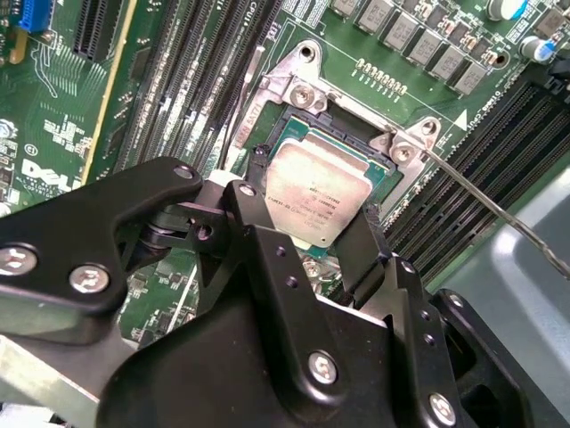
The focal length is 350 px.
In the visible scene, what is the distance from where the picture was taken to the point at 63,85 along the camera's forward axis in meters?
0.132

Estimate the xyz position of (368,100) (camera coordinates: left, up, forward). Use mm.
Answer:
(-32, 42, 134)

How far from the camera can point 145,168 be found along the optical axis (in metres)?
0.101

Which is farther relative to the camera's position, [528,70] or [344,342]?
[528,70]

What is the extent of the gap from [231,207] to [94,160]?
50 millimetres

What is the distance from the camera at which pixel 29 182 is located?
154 mm

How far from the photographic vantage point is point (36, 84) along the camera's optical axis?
0.132 m

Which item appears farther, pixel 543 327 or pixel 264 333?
pixel 543 327

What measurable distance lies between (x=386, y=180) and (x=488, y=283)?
0.069 m

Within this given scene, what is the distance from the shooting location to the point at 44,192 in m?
0.157

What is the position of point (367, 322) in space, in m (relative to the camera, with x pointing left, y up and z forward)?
(-0.022, -0.029, 0.092)

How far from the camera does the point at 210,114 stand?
13.6cm

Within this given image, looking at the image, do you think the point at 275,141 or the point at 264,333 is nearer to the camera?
the point at 264,333

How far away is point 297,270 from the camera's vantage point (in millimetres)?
85

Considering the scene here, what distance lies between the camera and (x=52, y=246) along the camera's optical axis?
0.210ft

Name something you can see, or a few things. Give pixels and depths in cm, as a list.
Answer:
- large white logo (45, 176): 15.3 cm
- cpu (318, 191): 14.6 cm
- white triangle (460, 117): 13.7 cm

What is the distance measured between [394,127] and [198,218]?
81 millimetres

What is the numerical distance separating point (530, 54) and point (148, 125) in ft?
0.459
